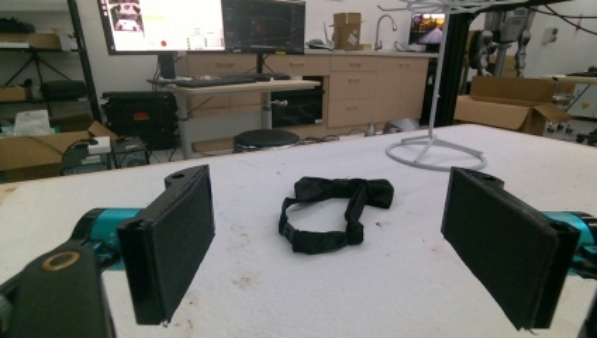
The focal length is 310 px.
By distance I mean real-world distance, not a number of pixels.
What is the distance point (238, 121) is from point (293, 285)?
73.45 inches

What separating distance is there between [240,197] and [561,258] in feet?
0.907

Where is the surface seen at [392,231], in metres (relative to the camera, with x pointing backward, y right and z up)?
(-0.254, 0.078, -0.052)

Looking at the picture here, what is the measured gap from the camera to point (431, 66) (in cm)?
344.6

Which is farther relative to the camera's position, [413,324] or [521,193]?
[521,193]

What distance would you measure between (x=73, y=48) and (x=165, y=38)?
1445mm

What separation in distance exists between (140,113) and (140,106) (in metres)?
0.056

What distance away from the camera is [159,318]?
0.223 feet

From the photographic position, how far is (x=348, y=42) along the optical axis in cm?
295.2

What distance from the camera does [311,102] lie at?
2945mm

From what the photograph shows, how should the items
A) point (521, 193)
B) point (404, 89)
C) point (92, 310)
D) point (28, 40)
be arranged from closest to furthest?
point (92, 310) → point (521, 193) → point (28, 40) → point (404, 89)

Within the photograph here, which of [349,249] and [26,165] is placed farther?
[26,165]

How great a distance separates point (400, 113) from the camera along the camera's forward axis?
3.455 metres

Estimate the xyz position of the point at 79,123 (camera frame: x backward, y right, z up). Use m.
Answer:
(-2.208, -1.595, 0.333)

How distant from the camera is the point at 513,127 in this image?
175.9cm

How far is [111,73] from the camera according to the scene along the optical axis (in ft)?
8.642

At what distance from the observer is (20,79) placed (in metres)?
2.396
